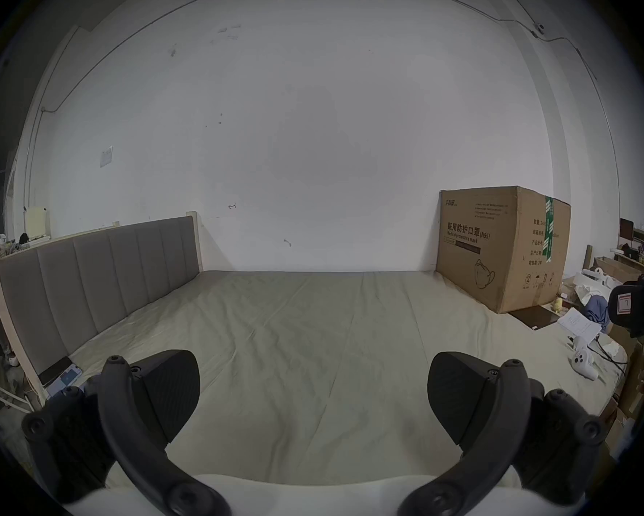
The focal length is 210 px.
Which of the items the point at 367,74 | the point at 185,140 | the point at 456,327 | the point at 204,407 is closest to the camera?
the point at 204,407

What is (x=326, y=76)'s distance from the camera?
3.044 feet

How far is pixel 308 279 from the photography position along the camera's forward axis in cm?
106.3

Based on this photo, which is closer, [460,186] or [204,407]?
[204,407]

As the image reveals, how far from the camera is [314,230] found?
1163 mm

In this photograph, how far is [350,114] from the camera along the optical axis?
3.261ft

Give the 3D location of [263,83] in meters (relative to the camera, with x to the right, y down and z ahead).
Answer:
(-0.350, -1.080, 0.937)

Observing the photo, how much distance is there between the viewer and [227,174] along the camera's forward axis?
1085 mm

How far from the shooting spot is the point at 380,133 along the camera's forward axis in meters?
1.019

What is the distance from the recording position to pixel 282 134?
1.029m

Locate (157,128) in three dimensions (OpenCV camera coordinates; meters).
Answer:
(-1.195, -0.944, 0.979)

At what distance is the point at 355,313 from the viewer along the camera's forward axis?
2.328 feet

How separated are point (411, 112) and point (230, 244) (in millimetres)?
1376

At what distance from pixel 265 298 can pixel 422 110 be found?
138.1 cm

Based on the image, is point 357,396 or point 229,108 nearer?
point 357,396

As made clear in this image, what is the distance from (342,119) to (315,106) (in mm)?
174

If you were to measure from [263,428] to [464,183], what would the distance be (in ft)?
4.932

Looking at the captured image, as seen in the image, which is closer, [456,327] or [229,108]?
[456,327]

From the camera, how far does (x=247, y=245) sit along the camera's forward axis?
3.903ft

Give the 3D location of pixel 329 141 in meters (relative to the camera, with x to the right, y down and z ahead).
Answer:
(0.044, -0.649, 1.040)

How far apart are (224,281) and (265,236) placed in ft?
1.152

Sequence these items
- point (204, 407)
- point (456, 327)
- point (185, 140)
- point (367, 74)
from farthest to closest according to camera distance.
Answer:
point (185, 140), point (367, 74), point (456, 327), point (204, 407)

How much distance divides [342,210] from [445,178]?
0.688 metres
